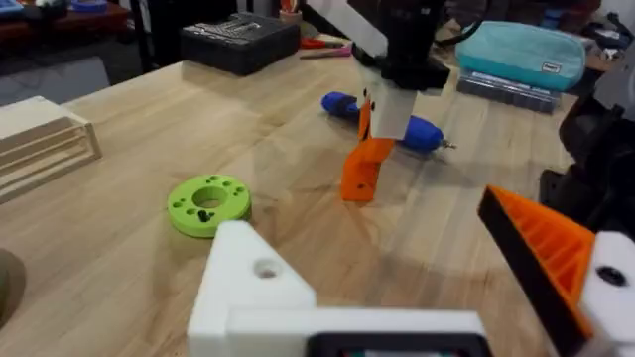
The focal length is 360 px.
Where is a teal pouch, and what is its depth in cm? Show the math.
Pixel: (526, 54)
Edges: (514, 81), (528, 25)
Span in pixels = √((528 - 514)² + (81 - 25)²) = 58 px
Real span ≈ 12.2 cm
Depth = focal length · real span / span in pixels = 360 · 12.2 / 58 = 75.7 cm
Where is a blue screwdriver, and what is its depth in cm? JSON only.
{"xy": [424, 139], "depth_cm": 52.5}
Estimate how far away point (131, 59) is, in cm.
298.1
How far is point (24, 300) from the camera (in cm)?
30.4
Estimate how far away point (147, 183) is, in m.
0.44
